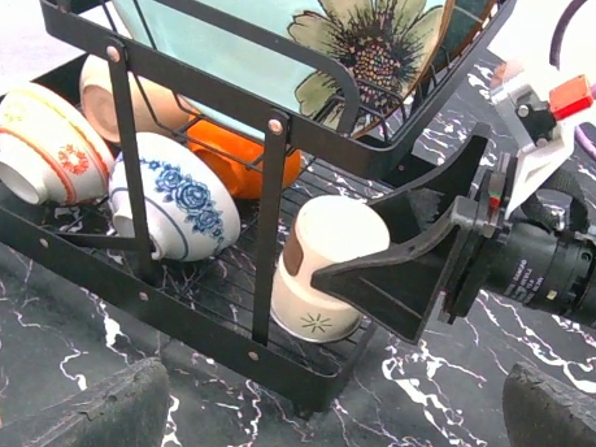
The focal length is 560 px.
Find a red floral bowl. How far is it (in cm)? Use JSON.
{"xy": [44, 148], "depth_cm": 44.8}
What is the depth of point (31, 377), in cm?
41.7
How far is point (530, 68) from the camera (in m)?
0.28
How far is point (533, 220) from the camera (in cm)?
33.1
